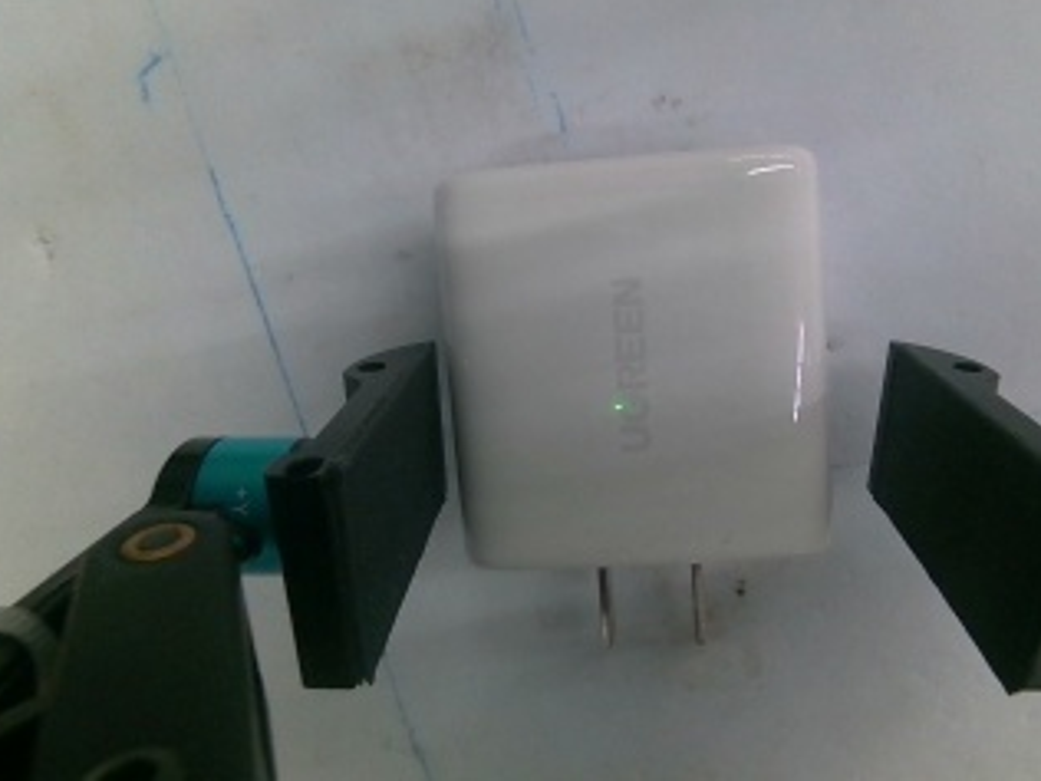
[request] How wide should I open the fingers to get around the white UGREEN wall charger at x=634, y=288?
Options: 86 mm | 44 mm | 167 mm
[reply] 44 mm
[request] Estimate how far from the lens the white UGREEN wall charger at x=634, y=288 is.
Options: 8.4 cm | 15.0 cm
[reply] 8.4 cm
